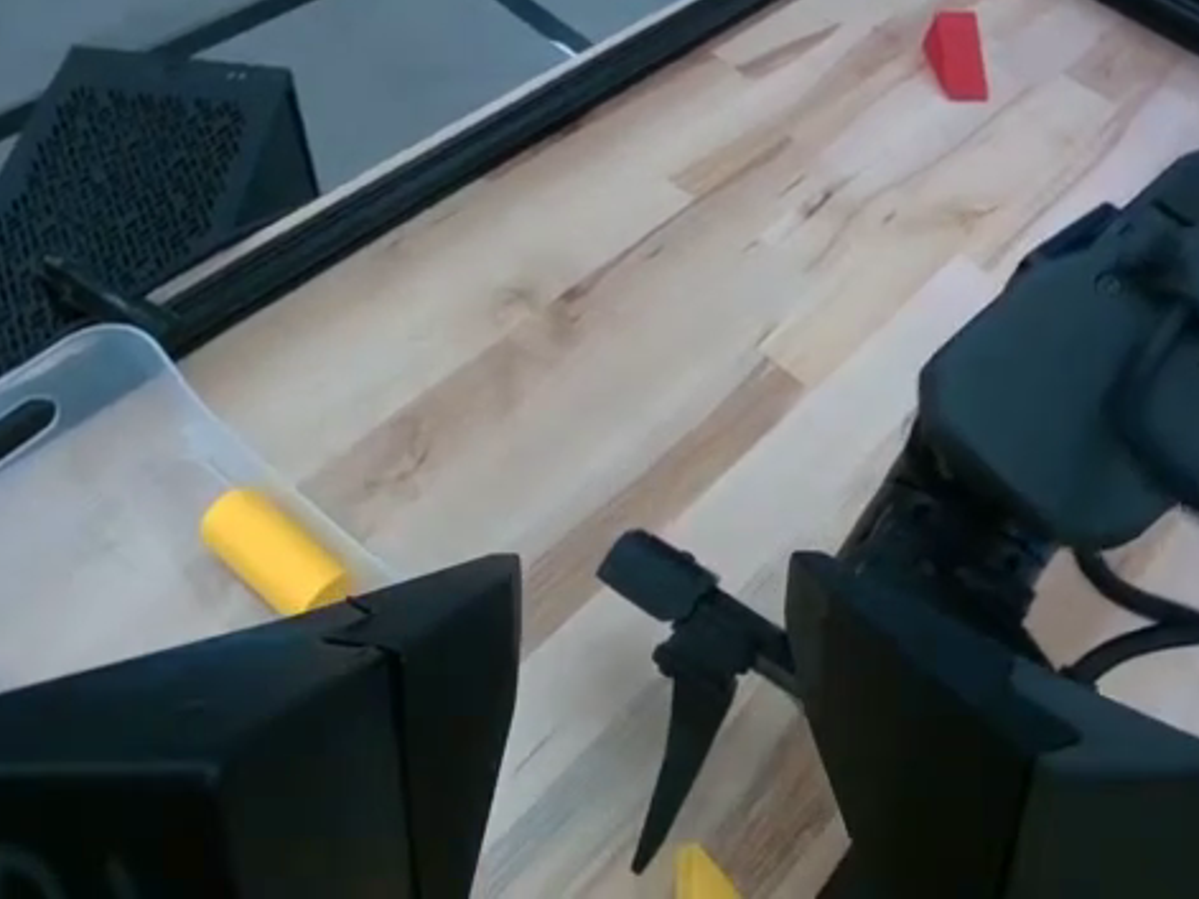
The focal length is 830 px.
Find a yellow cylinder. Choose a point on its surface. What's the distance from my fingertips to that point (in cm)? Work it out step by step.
Where the fingertips would meet: at (655, 592), depth: about 11.0 cm
Yellow cylinder: at (273, 548), depth: about 33.4 cm
Ahead = object depth - fingertip depth = 33.4 - 11.0 = 22.4 cm
Right of the fingertips: about -13.4 cm
Down from the fingertips: about 2.2 cm
Total distance = sqrt(ahead^2 + right^2 + down^2) = sqrt(22.4^2 + (-13.4)^2 + 2.2^2) = 26.2 cm
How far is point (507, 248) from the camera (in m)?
0.47
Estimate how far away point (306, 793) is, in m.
0.05
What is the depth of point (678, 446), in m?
0.41
